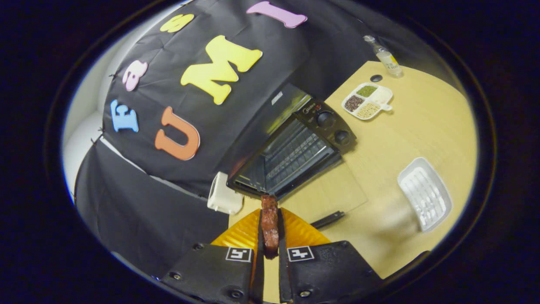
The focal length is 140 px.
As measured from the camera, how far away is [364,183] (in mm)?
257

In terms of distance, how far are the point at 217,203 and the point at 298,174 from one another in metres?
0.419

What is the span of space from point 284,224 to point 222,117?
0.663 metres

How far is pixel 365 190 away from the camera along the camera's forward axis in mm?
243

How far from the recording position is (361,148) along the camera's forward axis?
0.313 metres

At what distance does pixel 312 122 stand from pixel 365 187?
205 millimetres

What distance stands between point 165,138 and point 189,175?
32.5cm

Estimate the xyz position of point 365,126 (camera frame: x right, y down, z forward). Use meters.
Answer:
(0.277, -0.088, 0.330)

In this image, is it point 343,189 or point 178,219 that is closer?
point 343,189

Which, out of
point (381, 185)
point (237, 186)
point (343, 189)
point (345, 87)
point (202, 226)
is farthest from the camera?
point (202, 226)

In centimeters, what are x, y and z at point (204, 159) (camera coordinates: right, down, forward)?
(-38.7, 5.0, 76.2)

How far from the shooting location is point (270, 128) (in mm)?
324

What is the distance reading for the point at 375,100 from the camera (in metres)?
0.311

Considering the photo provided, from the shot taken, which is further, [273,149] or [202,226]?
[202,226]

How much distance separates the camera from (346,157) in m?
0.342

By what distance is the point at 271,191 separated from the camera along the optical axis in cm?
43.7

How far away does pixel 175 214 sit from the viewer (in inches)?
26.57

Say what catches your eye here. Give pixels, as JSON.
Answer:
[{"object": "desk", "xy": [423, 126]}]
